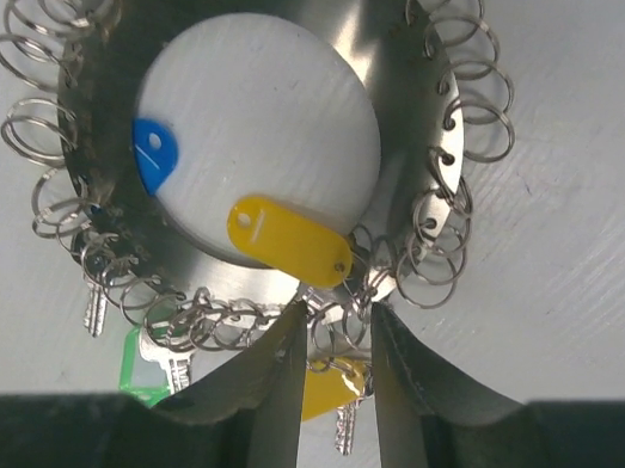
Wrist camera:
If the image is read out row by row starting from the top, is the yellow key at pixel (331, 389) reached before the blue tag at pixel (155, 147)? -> no
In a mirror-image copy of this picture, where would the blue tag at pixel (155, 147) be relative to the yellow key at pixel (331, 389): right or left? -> right
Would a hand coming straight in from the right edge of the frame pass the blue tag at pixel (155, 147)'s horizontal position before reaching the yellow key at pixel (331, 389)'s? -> no
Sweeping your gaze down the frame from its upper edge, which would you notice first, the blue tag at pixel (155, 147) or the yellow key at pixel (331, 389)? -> the blue tag
